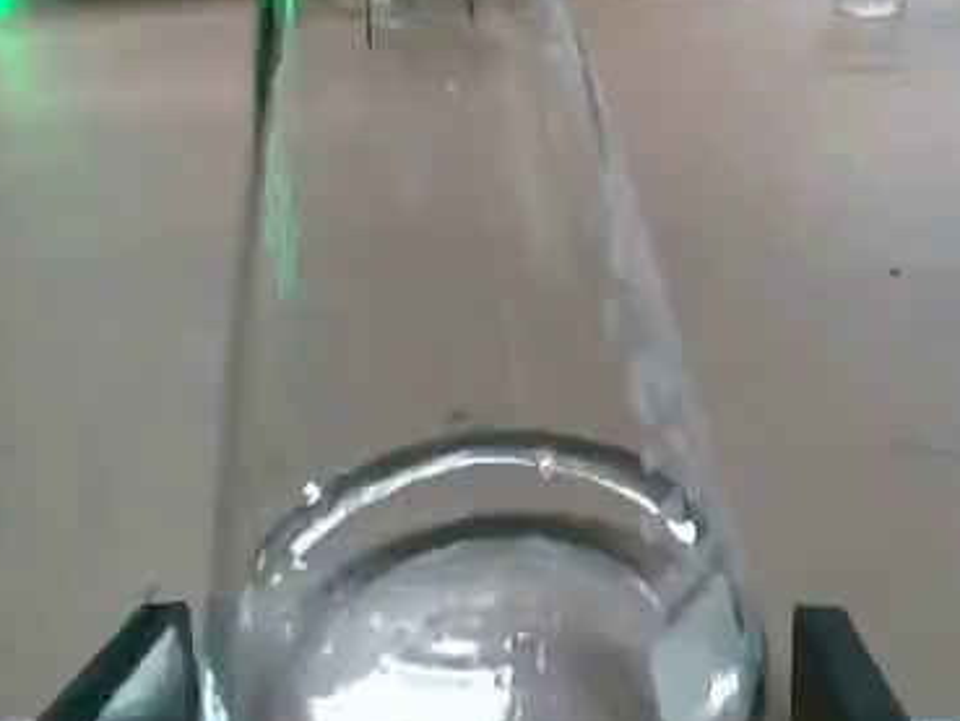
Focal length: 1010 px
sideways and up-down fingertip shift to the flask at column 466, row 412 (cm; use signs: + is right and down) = -1.0, -2.0
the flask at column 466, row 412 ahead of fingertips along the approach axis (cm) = 4.6
